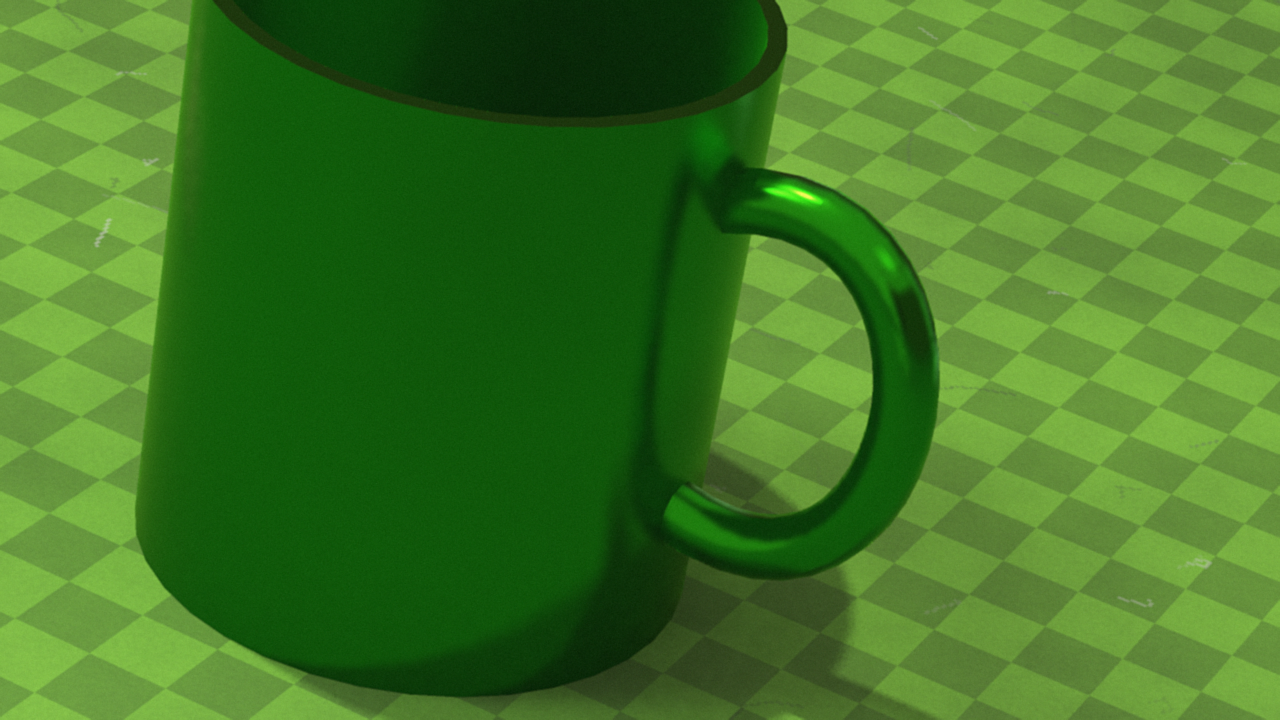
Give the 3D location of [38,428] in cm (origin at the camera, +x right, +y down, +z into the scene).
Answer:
(-9.7, 1.1, 64.5)

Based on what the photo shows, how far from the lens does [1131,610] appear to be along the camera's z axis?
2.131 ft

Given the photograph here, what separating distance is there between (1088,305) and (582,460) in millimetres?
185

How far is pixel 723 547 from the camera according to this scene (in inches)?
23.66

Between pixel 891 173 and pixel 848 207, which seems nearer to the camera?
pixel 848 207

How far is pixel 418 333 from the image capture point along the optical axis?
0.567 m

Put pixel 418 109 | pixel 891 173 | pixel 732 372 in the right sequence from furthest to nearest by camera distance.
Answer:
1. pixel 891 173
2. pixel 732 372
3. pixel 418 109

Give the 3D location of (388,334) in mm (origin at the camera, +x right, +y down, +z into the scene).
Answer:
(-36, -4, 568)

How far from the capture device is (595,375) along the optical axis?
1.890ft

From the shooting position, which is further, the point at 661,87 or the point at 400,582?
the point at 661,87

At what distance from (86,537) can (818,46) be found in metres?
0.255

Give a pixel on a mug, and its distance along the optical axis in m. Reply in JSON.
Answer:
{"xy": [485, 333], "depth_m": 0.567}

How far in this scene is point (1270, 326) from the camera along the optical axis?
0.746m

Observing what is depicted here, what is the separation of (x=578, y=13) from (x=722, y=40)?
0.030 meters

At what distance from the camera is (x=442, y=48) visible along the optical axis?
0.637 metres

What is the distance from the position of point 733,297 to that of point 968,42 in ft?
0.829

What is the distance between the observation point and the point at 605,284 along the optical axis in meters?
0.568

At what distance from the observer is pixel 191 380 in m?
0.592
